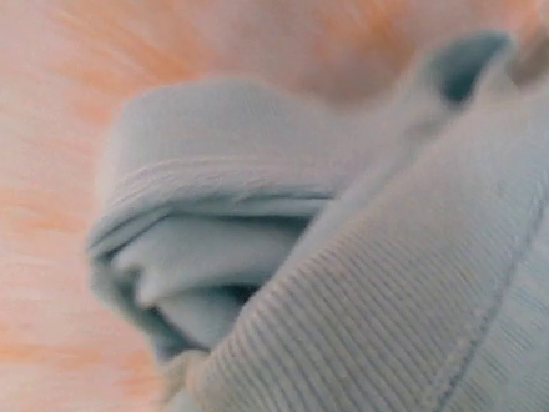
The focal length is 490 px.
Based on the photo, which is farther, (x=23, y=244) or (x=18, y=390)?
(x=18, y=390)

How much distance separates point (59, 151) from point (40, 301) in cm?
7.4

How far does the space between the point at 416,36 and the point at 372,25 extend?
1.25 inches

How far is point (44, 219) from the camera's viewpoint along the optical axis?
18.8 cm

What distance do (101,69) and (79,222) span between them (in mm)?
64

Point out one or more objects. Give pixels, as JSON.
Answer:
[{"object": "t-shirt", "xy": [426, 312]}]

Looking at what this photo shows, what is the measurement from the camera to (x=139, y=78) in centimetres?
17.4

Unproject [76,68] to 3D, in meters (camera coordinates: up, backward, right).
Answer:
(0.043, -0.160, -0.062)

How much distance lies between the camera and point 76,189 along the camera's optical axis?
18.7cm

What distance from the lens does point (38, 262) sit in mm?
198

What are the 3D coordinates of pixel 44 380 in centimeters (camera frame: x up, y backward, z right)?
(-8.6, -24.1, -11.3)

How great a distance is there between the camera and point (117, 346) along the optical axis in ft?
0.843

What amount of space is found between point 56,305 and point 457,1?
0.233 meters

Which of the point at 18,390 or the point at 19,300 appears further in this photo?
the point at 18,390

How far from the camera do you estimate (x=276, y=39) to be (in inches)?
7.65

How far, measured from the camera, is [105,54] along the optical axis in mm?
163

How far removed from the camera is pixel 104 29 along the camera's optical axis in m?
0.158
